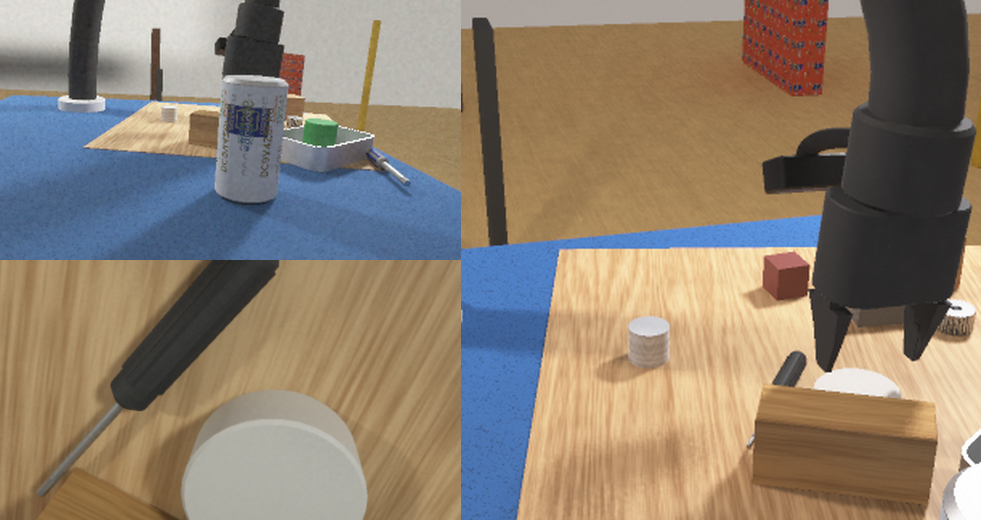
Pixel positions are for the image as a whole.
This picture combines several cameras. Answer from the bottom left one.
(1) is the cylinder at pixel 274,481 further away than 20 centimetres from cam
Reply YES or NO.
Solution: NO.
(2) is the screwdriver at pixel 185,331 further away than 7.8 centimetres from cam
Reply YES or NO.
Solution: YES.
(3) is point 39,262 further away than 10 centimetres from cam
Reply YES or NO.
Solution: YES.
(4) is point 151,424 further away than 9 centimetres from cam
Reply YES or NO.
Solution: YES.
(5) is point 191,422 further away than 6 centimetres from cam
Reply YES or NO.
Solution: YES.
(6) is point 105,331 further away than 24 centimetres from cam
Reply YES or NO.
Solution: NO.
